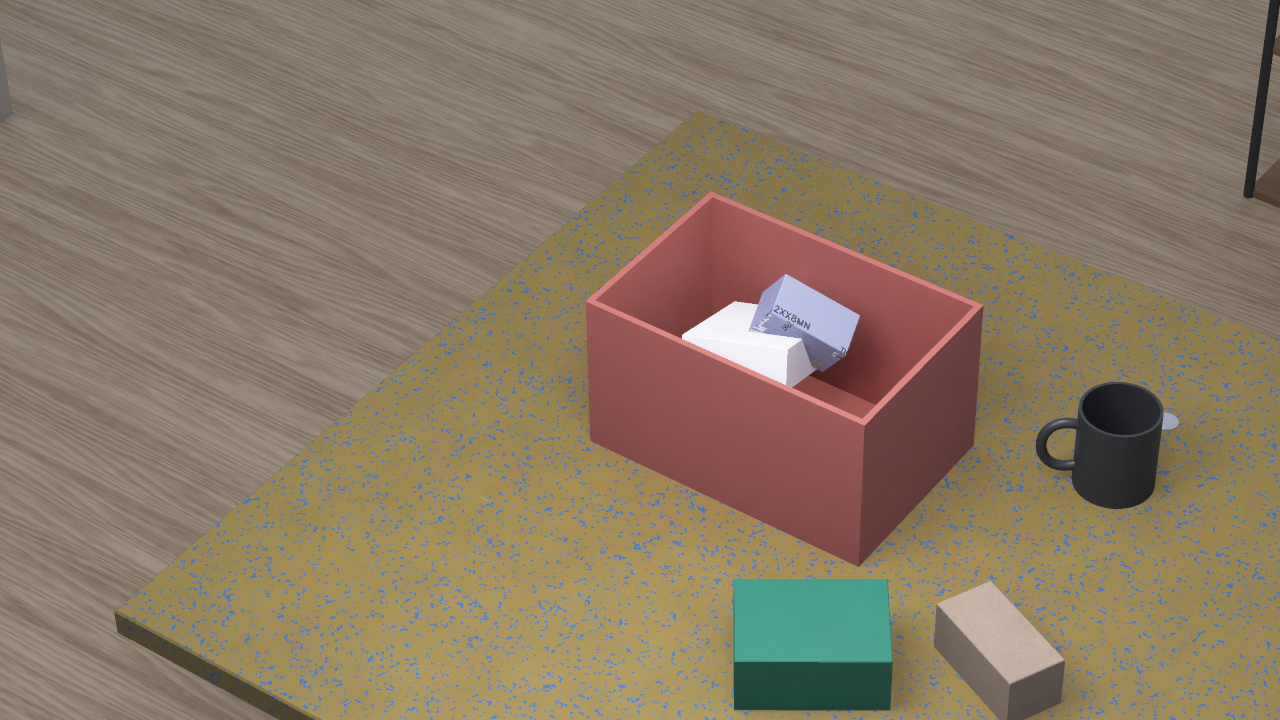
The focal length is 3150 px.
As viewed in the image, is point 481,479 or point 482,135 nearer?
point 481,479

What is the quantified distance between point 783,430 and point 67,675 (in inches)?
48.13

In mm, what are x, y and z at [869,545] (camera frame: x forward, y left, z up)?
(2836, -207, -167)

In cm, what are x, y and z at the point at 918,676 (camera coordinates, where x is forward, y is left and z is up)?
(272.9, -24.2, -27.4)

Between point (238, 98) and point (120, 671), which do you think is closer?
point (120, 671)

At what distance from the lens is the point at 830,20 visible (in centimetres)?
467.8

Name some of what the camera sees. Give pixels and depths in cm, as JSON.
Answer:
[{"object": "mug", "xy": [1111, 445], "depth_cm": 283.9}]

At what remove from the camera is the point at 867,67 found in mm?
4584

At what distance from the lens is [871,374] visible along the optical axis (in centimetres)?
297.9

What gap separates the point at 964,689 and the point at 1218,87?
2016mm

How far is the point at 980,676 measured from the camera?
269.2 cm

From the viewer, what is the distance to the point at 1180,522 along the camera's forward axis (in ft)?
9.424

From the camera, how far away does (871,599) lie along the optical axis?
271.7 cm

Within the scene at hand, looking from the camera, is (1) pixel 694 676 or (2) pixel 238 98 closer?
(1) pixel 694 676

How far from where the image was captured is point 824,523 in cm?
282.9

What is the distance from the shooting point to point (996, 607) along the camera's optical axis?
2716 mm

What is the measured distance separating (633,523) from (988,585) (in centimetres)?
34.5

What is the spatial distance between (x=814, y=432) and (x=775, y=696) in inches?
9.47
